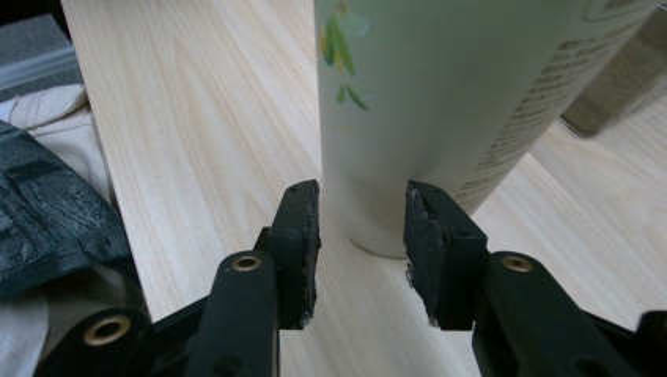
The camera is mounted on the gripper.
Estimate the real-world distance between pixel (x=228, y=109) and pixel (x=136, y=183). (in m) around 0.071 meters
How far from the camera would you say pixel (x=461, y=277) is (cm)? around 7.4 centimeters
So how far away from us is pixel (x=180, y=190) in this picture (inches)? around 7.5 inches
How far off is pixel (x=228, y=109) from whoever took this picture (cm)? around 22.1 centimeters
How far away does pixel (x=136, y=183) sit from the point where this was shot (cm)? around 19.4 centimeters
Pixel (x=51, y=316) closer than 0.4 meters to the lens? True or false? true
